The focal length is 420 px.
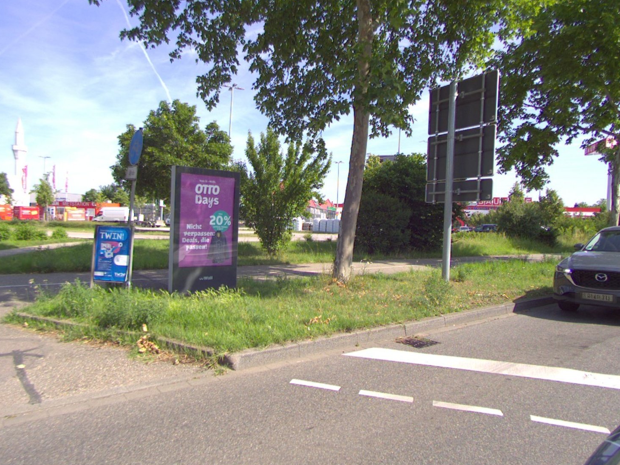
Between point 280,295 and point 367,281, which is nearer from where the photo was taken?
point 280,295

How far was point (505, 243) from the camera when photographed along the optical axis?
89.7ft

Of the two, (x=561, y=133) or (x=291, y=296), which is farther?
(x=561, y=133)

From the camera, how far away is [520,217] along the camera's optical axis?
30706mm

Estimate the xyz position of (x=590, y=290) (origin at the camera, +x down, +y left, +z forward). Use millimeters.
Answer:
(978, -4875, 7770)

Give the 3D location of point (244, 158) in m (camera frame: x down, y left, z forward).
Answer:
(-2.84, 2.65, 16.72)

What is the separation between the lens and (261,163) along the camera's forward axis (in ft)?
50.8

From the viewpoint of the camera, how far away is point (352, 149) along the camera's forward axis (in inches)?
324

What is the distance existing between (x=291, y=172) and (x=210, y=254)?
31.6 ft

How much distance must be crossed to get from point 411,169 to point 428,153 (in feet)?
34.7

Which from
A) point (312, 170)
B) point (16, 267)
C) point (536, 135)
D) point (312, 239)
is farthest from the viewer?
point (312, 239)

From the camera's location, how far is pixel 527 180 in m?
21.1

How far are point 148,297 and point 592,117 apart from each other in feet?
62.4

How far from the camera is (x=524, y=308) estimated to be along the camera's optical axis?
8539 mm

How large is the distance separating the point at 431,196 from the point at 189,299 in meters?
7.21

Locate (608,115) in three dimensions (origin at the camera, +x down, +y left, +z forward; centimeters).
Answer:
(-452, -1194, 1789)

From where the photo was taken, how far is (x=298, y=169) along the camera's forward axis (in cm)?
1551

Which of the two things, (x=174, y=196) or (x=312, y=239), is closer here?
(x=174, y=196)

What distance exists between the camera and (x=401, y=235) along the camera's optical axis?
19.6 meters

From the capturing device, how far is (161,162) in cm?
1911

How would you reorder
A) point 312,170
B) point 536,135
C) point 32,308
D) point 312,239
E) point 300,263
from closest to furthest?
1. point 32,308
2. point 300,263
3. point 312,170
4. point 536,135
5. point 312,239

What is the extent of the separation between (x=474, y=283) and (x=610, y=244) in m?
2.89

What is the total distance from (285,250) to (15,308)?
38.2ft
